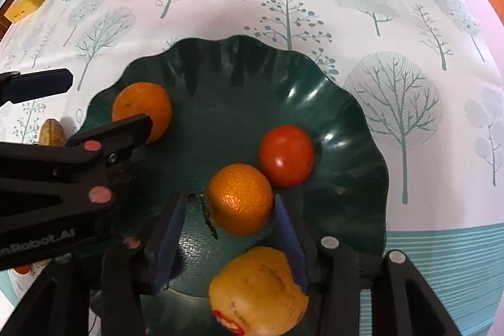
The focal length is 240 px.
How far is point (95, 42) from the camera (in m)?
0.249
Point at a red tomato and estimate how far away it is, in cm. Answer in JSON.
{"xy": [286, 154], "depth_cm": 13.1}
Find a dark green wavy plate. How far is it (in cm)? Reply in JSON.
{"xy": [228, 69], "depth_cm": 17.3}
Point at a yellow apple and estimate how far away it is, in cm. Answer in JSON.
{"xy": [257, 291], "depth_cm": 8.7}
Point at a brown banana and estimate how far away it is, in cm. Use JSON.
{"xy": [51, 132], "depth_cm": 18.7}
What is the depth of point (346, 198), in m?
0.126
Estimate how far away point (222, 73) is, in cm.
17.4
